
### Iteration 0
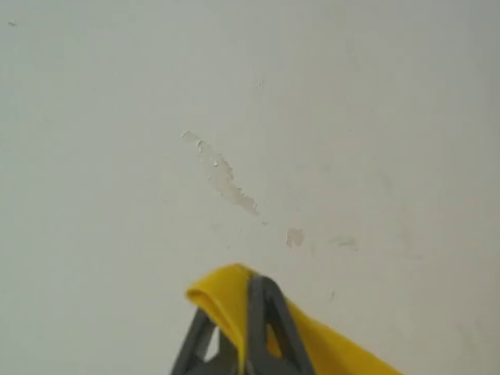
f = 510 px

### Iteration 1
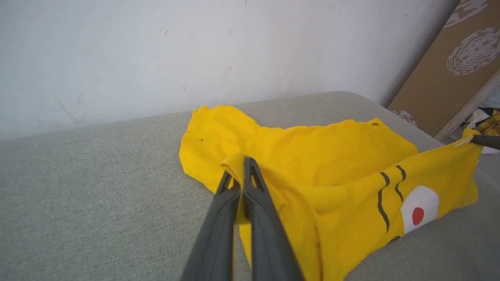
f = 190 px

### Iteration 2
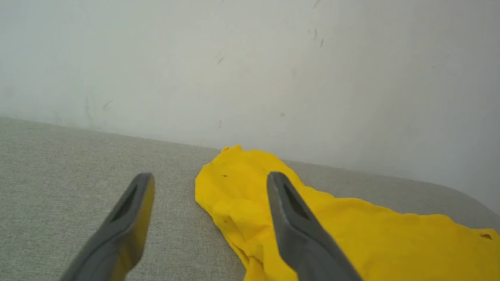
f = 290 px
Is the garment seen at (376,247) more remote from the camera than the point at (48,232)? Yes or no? Yes
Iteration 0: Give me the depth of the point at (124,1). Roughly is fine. 451 mm
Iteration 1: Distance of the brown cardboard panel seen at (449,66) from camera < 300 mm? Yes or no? No
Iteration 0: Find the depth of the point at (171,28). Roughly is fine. 453 mm
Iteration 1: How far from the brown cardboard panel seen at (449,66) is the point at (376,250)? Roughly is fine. 951 mm
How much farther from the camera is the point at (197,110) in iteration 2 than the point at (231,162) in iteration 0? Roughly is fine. 137 mm
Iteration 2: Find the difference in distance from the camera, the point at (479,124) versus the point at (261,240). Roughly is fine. 482 mm
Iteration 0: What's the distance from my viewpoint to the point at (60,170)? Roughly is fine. 432 mm
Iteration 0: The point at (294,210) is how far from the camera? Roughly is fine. 447 mm
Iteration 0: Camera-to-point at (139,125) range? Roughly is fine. 442 mm
